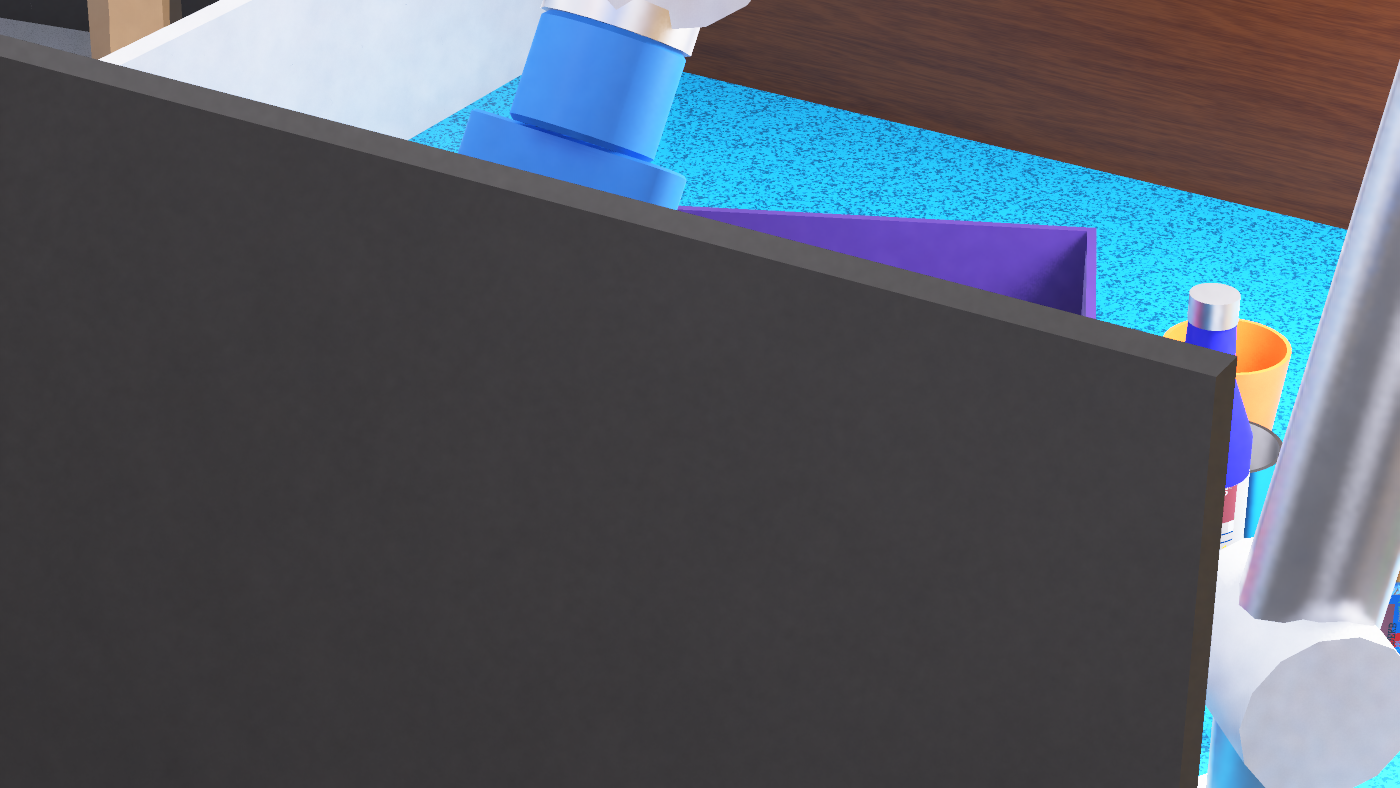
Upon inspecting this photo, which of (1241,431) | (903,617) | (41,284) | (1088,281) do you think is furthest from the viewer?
(1088,281)

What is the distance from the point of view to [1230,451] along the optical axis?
2025mm

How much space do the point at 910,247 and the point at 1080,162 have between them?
0.318 m

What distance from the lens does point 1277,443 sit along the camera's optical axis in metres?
2.135

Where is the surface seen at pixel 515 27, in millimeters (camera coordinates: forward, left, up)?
(2877, 156, 310)

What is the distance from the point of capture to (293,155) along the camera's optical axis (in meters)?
1.442

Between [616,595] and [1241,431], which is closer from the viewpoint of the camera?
[616,595]

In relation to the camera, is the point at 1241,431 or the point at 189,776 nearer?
the point at 189,776

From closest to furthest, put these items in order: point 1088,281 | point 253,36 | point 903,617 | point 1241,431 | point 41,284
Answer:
point 903,617 → point 41,284 → point 1241,431 → point 1088,281 → point 253,36

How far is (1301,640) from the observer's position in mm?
1747

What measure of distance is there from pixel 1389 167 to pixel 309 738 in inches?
23.43

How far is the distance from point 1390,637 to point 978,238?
56.9 cm

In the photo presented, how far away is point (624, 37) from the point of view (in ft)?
5.285

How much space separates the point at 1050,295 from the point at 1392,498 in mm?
768

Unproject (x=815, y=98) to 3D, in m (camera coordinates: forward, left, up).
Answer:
(2.852, -0.097, 0.248)

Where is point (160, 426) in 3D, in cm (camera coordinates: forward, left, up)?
(155.2, 24.6, -1.5)

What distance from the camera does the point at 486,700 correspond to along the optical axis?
151.2cm

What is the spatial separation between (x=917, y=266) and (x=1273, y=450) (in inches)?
16.33

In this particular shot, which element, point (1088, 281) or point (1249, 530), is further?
point (1088, 281)

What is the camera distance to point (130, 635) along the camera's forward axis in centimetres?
162.1

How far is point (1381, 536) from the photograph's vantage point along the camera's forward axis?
173.9 cm

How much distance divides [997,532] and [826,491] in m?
0.076

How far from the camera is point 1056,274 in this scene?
2472mm
